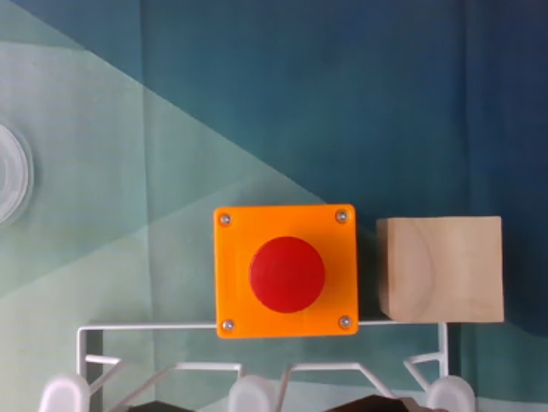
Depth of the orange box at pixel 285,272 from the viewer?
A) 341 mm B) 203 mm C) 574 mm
A
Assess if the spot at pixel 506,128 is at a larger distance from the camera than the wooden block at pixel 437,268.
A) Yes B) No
A
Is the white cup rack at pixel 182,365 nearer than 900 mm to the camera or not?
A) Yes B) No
A
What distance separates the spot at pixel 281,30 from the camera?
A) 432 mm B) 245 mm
A
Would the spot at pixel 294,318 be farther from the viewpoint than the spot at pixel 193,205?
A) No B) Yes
A
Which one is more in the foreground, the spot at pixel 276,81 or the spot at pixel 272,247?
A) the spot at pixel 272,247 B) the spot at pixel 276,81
A
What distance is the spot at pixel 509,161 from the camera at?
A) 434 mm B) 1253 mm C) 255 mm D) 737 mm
A
